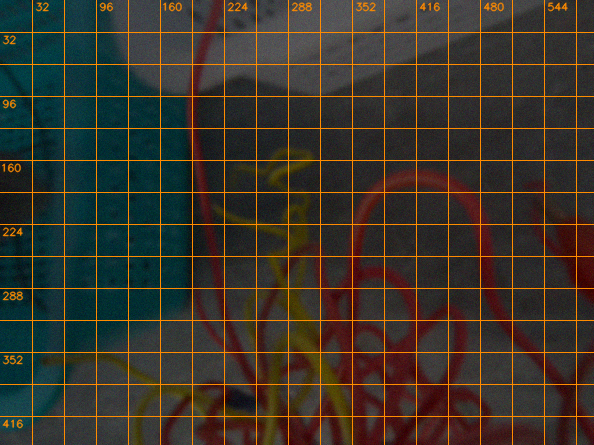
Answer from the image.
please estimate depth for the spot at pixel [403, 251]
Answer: Looks like 21.2 cm.
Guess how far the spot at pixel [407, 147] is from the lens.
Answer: Looks like 21.9 cm.
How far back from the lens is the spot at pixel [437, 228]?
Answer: Looks like 20.5 cm.
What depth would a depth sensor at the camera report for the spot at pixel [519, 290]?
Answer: Looks like 18.2 cm.
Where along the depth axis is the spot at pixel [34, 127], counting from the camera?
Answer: Roughly 36.5 cm from the viewpoint.
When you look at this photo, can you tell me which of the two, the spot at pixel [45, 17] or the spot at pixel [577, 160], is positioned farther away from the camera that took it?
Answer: The spot at pixel [45, 17] is further away.
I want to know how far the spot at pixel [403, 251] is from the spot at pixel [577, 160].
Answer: Estimated: 9.4 cm.
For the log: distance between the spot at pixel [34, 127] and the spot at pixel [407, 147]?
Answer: They're about 30.9 cm apart.
